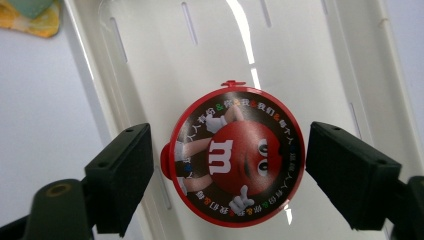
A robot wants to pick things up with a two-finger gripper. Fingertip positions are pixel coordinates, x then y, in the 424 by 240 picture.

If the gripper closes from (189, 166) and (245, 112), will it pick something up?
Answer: No

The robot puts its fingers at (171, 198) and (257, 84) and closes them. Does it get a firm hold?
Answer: Yes

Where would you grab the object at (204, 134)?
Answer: [[187, 215], [264, 84]]

